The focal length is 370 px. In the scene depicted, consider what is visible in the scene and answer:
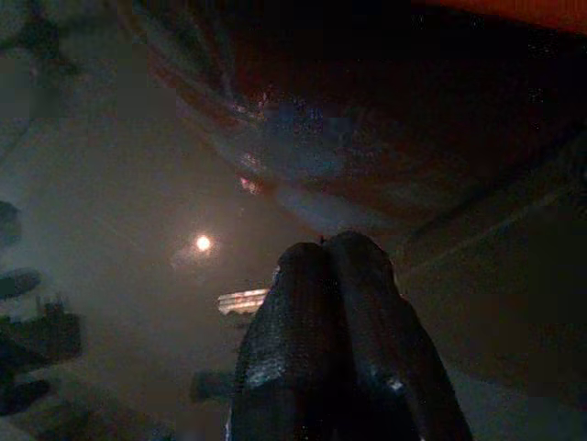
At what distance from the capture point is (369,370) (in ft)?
0.188

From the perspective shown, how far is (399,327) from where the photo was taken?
0.062 meters

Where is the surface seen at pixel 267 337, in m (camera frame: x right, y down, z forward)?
(-0.004, 0.020, 0.061)

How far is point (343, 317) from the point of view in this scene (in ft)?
0.219

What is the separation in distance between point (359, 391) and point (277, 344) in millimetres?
15

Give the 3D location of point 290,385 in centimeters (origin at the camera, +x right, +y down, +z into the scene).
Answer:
(0.0, 2.4, 5.3)

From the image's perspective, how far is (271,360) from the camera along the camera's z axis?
2.23 inches

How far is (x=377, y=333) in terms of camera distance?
6.1 centimetres

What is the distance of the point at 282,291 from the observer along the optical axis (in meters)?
0.069

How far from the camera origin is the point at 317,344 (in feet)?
0.193

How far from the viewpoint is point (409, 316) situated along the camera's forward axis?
0.065m

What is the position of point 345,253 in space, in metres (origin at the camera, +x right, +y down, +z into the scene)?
(0.011, 0.008, 0.080)

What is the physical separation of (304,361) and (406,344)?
0.056 ft

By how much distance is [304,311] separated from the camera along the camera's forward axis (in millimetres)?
63

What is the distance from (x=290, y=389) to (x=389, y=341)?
0.018 metres
